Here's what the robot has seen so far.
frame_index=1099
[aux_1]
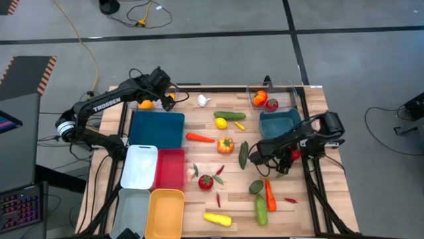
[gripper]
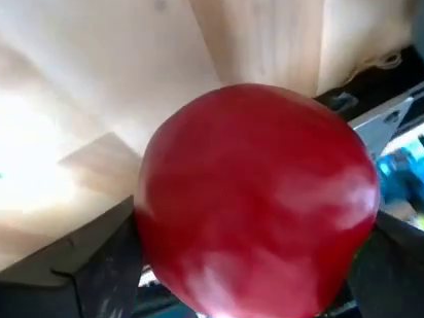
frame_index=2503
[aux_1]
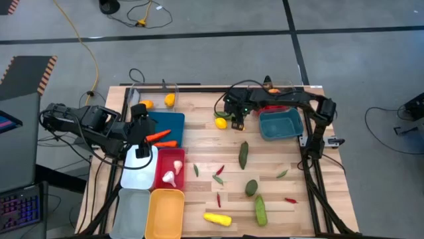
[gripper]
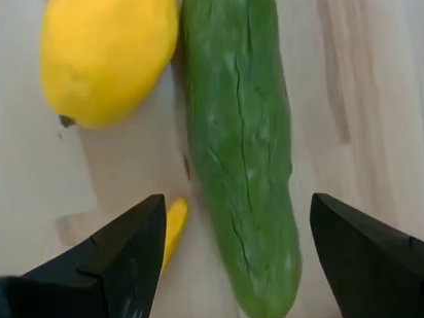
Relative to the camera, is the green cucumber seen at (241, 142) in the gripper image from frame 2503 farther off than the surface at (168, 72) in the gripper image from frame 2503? No.
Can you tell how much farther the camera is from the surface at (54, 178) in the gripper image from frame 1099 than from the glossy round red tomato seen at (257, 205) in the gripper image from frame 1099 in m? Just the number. 0.060
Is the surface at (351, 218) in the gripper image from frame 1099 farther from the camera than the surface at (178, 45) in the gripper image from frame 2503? No.
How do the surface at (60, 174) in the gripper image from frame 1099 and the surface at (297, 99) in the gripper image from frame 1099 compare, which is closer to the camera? surface at (297, 99) in the gripper image from frame 1099
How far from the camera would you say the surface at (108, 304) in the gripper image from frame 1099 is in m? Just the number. 0.078
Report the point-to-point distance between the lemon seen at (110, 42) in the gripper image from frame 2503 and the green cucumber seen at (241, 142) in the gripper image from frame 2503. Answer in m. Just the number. 0.060
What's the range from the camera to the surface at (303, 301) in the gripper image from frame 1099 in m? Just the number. 0.080
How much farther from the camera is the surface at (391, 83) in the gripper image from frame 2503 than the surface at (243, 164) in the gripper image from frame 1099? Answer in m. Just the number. 0.107
